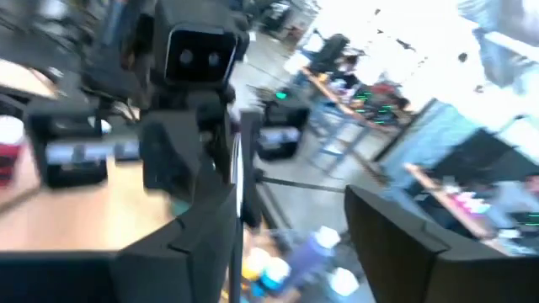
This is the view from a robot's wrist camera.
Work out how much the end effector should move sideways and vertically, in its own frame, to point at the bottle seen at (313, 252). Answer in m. The alignment correction needed for the bottle seen at (313, 252) in the gripper's frame is 0.062 metres right and 0.255 metres down.
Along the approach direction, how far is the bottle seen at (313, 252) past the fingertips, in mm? 256 millimetres along the approach axis.
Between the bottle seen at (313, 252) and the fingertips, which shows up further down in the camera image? The bottle seen at (313, 252) is further down in the camera image.
